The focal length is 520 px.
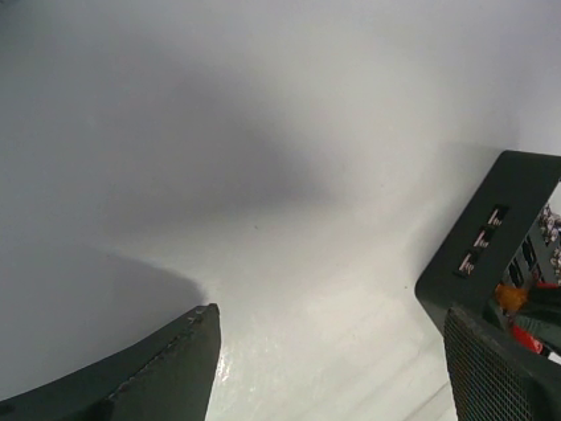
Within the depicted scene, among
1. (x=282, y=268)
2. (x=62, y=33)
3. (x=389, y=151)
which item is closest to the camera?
(x=62, y=33)

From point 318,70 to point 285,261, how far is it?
0.196 feet

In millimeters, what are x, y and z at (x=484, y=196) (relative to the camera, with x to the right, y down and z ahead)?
(90, -6, 222)

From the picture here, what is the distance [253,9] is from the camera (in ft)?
0.47

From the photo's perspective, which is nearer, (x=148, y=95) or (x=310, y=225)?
(x=148, y=95)

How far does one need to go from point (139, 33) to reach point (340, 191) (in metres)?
0.08

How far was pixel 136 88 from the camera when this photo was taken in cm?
12.8

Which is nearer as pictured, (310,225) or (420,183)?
(310,225)

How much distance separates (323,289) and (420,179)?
60 mm

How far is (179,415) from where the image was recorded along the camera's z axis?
0.11m

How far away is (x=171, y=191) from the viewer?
0.454 feet

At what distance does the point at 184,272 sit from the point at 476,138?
0.14 m

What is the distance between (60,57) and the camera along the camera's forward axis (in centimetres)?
11.8

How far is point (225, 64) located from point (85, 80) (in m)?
0.04

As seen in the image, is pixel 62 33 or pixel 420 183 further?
pixel 420 183

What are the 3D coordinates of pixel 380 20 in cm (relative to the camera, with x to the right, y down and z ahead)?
(3.3, -6.2, 17.1)

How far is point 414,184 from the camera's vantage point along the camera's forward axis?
200 millimetres

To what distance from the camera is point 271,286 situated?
165 millimetres

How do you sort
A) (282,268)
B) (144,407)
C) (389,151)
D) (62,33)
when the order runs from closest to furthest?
(144,407) → (62,33) → (282,268) → (389,151)

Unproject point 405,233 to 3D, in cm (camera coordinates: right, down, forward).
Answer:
(5.0, 0.9, 20.2)

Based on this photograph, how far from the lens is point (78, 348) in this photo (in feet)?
0.43

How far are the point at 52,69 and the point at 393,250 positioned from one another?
0.13m

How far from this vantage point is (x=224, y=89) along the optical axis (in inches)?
5.60
